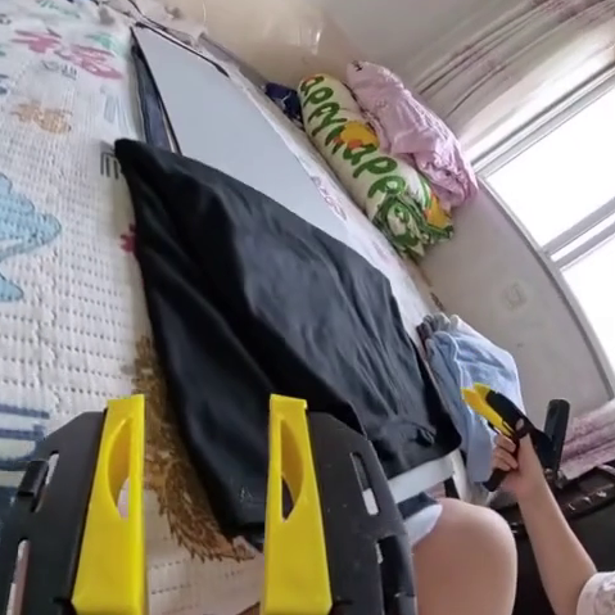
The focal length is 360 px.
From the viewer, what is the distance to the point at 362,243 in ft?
4.122

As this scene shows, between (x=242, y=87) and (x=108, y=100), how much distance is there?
1.401m

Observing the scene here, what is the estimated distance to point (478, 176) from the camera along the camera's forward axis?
2.413 metres

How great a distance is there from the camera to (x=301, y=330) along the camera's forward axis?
0.461m

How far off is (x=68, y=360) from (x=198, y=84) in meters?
1.114

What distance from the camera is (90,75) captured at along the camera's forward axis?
0.558 metres

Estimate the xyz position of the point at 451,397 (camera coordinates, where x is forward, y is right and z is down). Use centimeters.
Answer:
(98.4, 41.4, 23.1)

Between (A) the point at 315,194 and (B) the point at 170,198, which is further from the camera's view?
(A) the point at 315,194

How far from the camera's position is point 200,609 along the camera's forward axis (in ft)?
0.598

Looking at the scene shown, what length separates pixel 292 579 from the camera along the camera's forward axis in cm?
5.8

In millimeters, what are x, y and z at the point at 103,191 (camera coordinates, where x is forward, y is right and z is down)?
(363, -220, -143)

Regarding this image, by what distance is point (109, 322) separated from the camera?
267 mm

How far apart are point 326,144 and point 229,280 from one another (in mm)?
2001

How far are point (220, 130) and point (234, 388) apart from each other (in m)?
0.682

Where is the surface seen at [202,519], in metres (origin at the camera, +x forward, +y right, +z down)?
(0.224, -0.071, 0.153)

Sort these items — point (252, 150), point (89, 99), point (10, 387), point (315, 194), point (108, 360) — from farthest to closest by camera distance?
point (315, 194) > point (252, 150) > point (89, 99) > point (108, 360) > point (10, 387)

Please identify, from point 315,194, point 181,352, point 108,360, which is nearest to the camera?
point 108,360

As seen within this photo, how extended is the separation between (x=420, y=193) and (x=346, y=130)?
54.9cm

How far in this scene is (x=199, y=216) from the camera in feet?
1.288

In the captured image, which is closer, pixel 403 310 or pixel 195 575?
pixel 195 575

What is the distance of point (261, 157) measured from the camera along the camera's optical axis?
866 millimetres

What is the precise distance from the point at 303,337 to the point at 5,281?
335mm

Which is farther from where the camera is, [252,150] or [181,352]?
[252,150]
